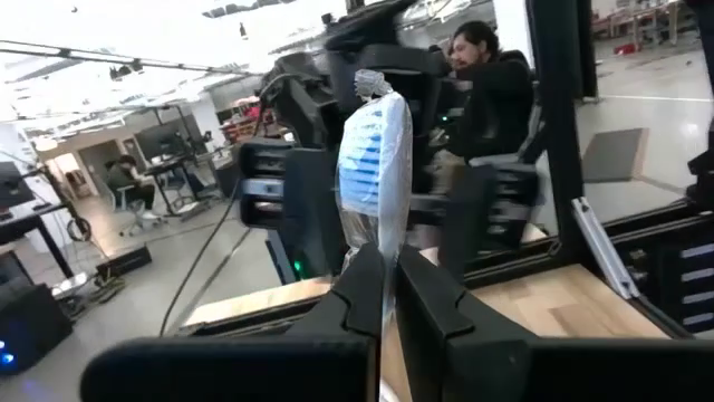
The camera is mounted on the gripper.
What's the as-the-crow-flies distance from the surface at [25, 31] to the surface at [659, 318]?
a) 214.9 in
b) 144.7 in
a)
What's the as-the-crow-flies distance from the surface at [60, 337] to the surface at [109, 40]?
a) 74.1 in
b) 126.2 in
b)
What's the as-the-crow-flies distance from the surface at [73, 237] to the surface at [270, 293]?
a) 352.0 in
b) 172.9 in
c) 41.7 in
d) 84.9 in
b)
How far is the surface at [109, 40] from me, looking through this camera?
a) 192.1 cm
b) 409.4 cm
b)
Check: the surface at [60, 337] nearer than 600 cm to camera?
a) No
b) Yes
b)
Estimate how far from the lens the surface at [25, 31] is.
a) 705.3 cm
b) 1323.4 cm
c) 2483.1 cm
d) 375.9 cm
d)
